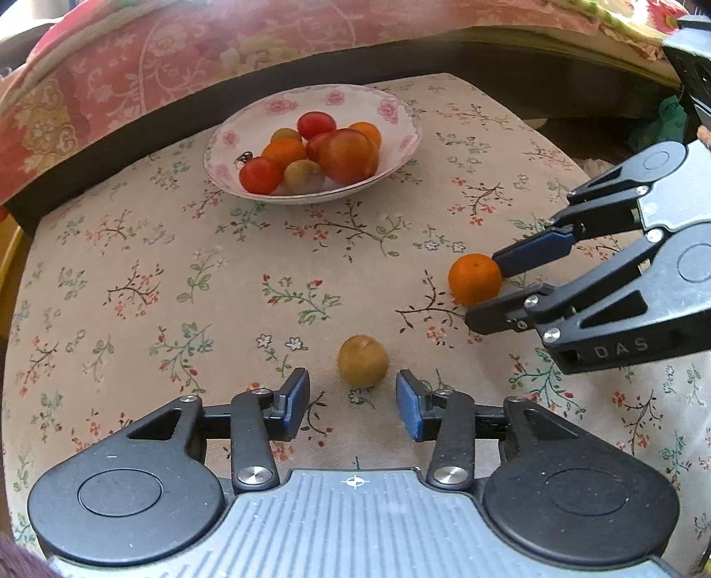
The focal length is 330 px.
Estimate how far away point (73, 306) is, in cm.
20.1
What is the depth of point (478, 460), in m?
0.14
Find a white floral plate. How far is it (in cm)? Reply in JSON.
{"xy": [250, 129], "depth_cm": 27.6}
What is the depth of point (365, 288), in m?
0.20
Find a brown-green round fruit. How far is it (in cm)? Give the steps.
Position in the image: (305, 177)
Edges: (283, 176), (325, 176)
Size in the image = 325 − 283 = 42 px
Actual size ≈ 2.9 cm
Distance from the camera = focal length × actual size ÷ size in the image = 330 × 2.9 ÷ 42 = 22.8 cm
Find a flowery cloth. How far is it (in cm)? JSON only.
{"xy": [161, 286], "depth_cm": 20.8}
